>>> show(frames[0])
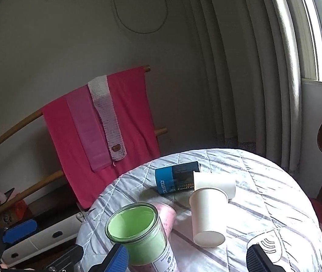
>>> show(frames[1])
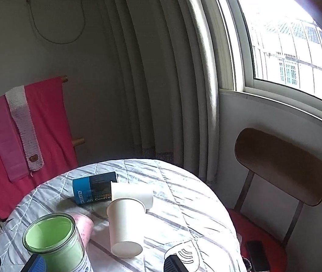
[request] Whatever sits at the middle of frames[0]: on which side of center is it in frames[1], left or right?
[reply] Left.
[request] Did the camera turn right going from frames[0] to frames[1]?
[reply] Yes.
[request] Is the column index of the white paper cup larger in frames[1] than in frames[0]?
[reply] No.
